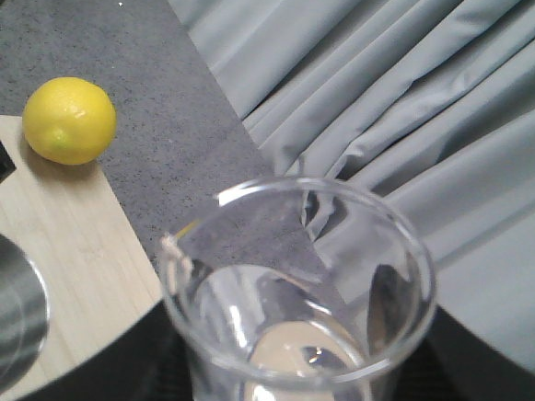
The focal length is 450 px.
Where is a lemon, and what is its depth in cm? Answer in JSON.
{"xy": [68, 116], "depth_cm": 33.6}
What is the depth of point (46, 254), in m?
0.324
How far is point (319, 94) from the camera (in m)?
0.665
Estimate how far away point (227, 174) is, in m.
0.615
